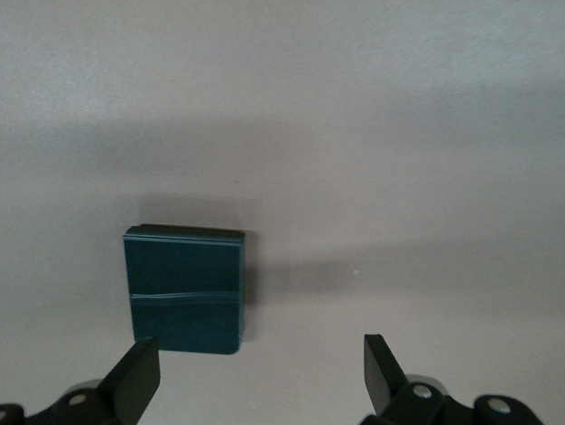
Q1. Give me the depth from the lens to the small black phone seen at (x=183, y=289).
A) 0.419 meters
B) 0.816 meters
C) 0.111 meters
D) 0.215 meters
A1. D

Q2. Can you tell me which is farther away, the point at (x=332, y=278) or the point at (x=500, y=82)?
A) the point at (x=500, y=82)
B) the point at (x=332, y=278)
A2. B

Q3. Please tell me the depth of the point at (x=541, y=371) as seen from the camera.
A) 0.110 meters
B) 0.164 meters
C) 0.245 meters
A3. C

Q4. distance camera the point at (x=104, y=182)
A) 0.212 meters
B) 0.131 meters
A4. A

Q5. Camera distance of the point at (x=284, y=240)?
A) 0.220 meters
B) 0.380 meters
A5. A

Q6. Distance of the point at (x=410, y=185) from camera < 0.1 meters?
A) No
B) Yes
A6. A

